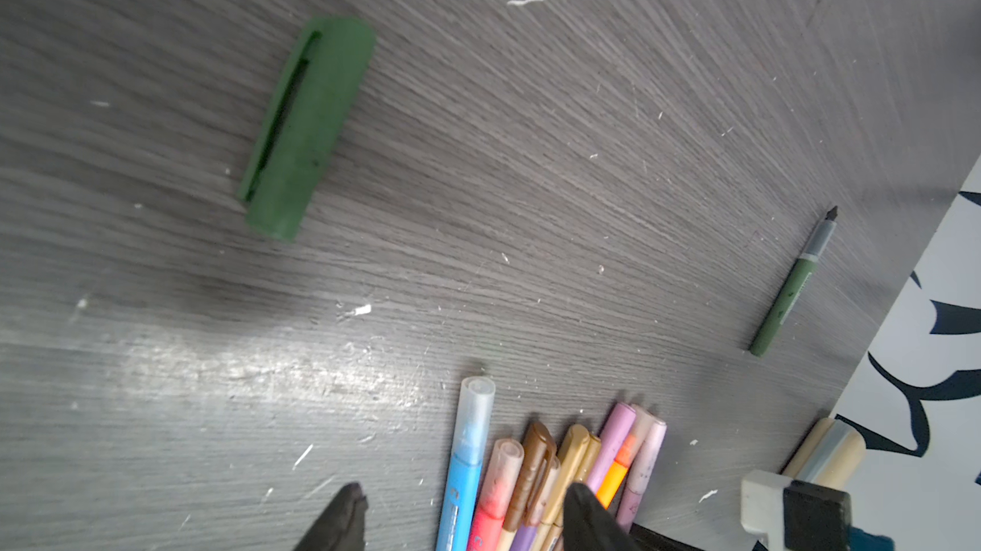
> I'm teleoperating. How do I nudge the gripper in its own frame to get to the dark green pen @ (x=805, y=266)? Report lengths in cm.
In the gripper frame, the offset from the fingertips to the dark green pen @ (x=805, y=266) is 27.2 centimetres right, 3.0 centimetres down and 20.9 centimetres forward.
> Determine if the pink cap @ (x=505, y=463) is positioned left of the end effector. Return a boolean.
false
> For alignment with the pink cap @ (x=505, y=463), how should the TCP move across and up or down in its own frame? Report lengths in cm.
The alignment correction needed for the pink cap @ (x=505, y=463) in the gripper's own frame is 2.4 centimetres right and 6.7 centimetres down.
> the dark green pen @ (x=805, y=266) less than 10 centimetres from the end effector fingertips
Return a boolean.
false
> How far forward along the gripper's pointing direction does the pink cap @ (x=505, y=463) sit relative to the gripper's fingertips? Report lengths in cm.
The forward offset of the pink cap @ (x=505, y=463) from the gripper's fingertips along the gripper's pointing direction is 7.0 centimetres.
